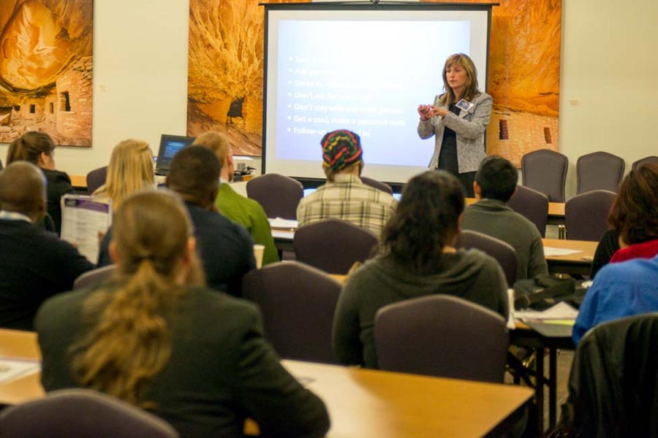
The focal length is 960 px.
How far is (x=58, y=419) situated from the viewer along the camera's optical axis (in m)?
1.52

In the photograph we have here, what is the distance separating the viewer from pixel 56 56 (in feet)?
33.9

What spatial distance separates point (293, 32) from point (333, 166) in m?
4.60

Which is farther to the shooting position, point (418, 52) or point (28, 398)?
point (418, 52)

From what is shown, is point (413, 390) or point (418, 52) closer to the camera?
point (413, 390)

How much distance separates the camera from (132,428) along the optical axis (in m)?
1.48

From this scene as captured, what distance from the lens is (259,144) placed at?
9.76 m

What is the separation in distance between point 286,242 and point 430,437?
129 inches

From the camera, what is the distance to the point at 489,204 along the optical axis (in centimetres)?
448

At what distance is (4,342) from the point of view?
288cm

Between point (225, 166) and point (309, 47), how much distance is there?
4.69 meters

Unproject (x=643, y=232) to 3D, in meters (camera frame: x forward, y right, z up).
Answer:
(3.56, 1.16, -0.05)

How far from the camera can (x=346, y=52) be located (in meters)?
9.11

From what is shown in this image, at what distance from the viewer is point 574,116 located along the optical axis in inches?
357

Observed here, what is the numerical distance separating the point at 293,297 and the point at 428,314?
73cm

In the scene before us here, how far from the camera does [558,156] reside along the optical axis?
29.2ft

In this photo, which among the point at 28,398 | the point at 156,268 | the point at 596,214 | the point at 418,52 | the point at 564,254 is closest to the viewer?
the point at 156,268

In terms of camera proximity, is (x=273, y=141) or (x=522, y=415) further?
(x=273, y=141)

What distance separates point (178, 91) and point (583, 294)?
707 centimetres

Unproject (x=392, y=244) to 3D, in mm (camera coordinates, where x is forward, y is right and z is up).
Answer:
(2889, 192, -78)

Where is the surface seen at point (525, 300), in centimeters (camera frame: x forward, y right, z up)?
(347, 71, -29)

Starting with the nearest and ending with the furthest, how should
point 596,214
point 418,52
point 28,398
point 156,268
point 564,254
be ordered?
point 156,268 → point 28,398 → point 564,254 → point 596,214 → point 418,52

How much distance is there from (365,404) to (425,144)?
6772 mm
